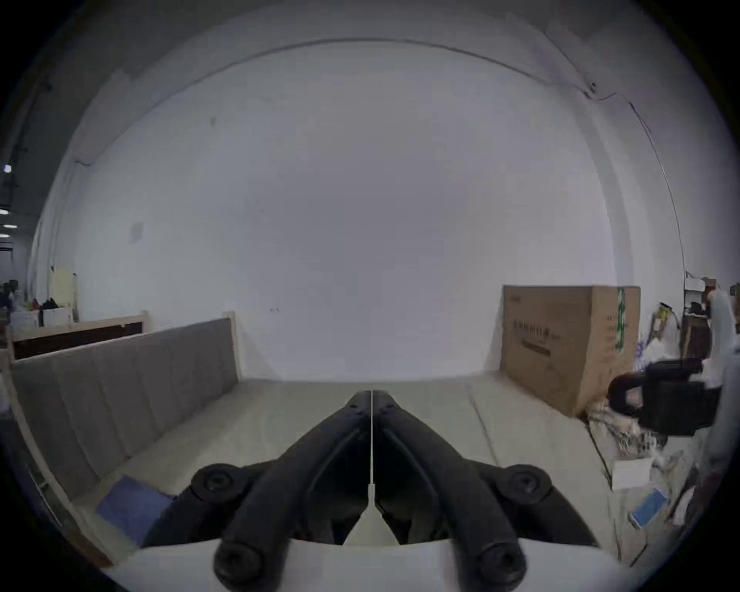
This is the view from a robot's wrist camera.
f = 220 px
> Looking at this photo, what's the depth of the point at (436, 166)? Roughly is fine. Write numbers in words.
Forty-one inches
> Now determine: the point at (478, 435) or the point at (217, 170), which is farther from the camera?
The point at (217, 170)
> What distance separates the point at (182, 355) from the camera? Roughly is fine. Write numbers in words.
Twenty-five inches
> Work out how far the point at (383, 324) is from the camera's viewpoint. Roughly is fine. Write numbers in words.
Forty-three inches
> what depth is the point at (299, 163) at
Roughly is fine. Write numbers in words.
Forty-one inches
> How far away does the point at (374, 372) sit from the point where this was shot? Roughly is fine. Write numbers in words.
Forty-three inches
